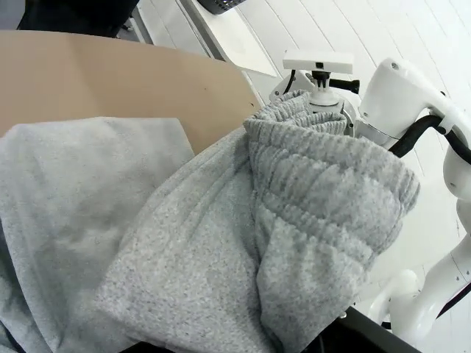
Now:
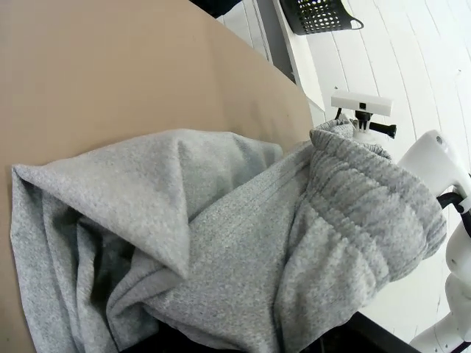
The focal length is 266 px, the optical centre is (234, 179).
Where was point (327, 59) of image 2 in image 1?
[270, 27]
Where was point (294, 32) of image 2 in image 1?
[213, 13]
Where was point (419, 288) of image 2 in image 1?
[434, 218]
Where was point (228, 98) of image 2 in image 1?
[107, 93]
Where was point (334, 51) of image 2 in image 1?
[274, 18]
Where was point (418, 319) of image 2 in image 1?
[443, 249]
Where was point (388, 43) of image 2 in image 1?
out of view
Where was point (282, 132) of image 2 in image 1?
[191, 105]
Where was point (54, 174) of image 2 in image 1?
out of view
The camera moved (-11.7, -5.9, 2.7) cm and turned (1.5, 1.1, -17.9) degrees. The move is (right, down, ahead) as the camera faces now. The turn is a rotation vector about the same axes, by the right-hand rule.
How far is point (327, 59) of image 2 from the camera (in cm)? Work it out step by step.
In image 1: (270, 27)
Lens distortion: too large to triangulate
Depth by eye: about 158.0 cm
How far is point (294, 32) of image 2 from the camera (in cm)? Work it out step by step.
In image 1: (213, 13)
Lens distortion: too large to triangulate
Depth by eye: about 82.5 cm
